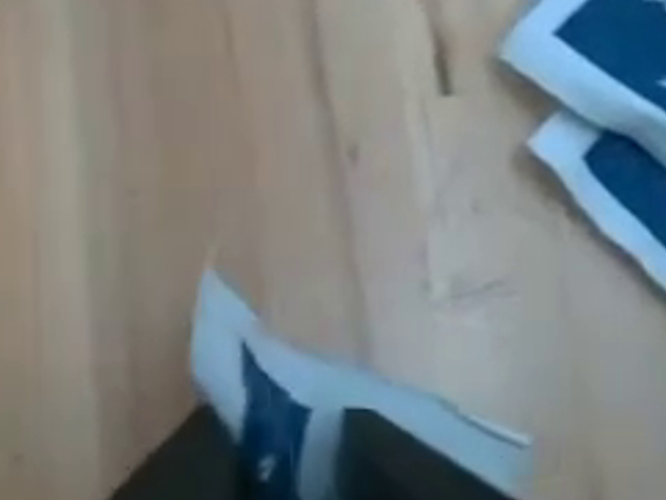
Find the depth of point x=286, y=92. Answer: Roughly 8.7 cm
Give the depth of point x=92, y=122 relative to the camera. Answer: Roughly 8.4 cm
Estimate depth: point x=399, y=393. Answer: Roughly 8.5 cm
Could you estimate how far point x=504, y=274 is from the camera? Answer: Roughly 8.8 cm
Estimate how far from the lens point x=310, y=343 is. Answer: Roughly 8.4 cm
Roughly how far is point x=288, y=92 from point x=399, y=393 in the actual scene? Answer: Roughly 3.1 cm
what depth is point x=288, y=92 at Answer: Roughly 8.8 cm
